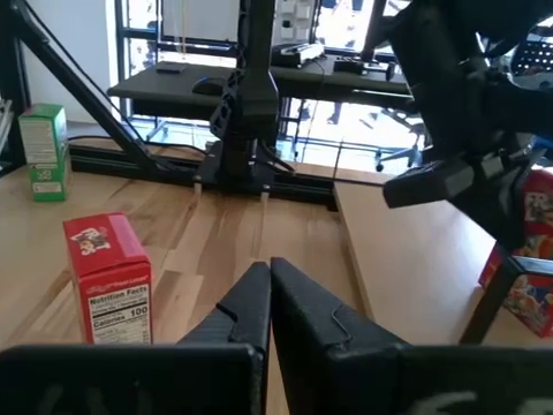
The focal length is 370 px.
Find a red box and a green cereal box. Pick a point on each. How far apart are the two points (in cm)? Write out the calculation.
Red box: pixel (110, 263), depth ≈ 22.0 cm
Green cereal box: pixel (43, 128), depth ≈ 47.9 cm
Offset across the image ≈ 22.0 cm
Depth offset = 47.9 - 22.0 = 25.9 cm
Straight-line distance = √(offset across the image² + depth offset²) = √(22.0² + 25.9²) = 34.0 cm
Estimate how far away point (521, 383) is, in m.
0.035
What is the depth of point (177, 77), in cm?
110.3
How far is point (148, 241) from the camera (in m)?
0.460
